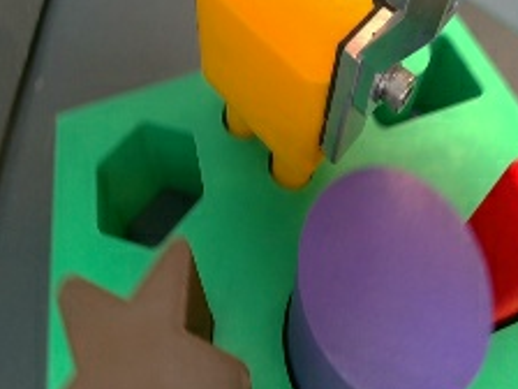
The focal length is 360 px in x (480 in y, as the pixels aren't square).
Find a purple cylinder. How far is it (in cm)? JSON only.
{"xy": [389, 320], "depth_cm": 9.5}
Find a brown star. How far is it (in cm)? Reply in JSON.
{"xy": [149, 367], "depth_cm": 9.0}
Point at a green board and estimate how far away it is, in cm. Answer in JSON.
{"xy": [463, 128], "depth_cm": 18.1}
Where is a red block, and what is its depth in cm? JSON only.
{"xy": [512, 225], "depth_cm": 11.8}
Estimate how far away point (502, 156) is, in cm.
17.4
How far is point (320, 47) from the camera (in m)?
0.119
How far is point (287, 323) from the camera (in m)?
0.135
